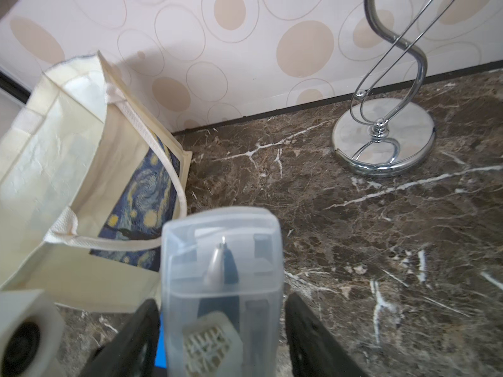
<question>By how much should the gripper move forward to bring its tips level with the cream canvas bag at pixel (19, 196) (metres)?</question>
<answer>0.245 metres</answer>
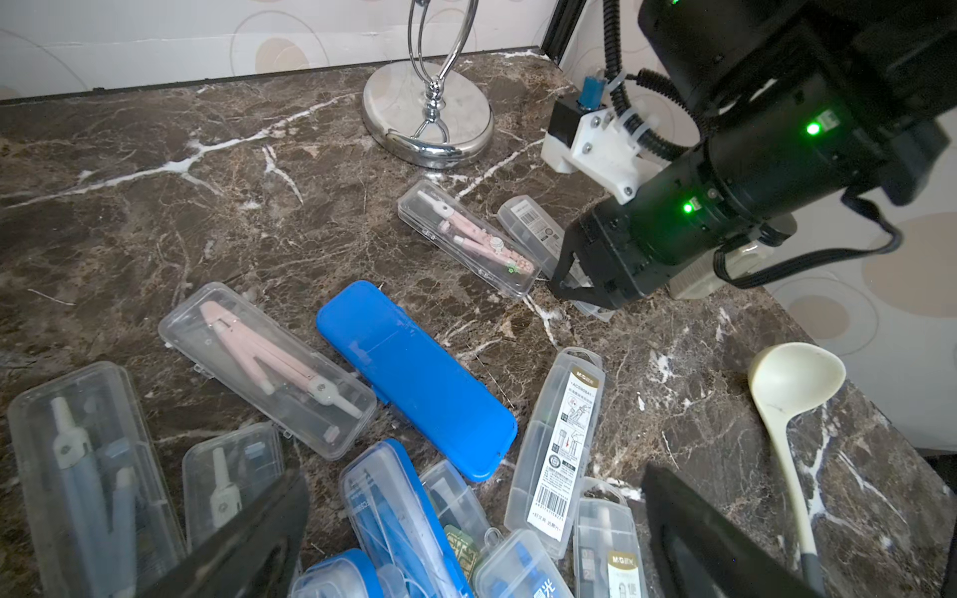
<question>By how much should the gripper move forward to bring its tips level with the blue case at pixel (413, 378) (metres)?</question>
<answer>0.119 metres</answer>
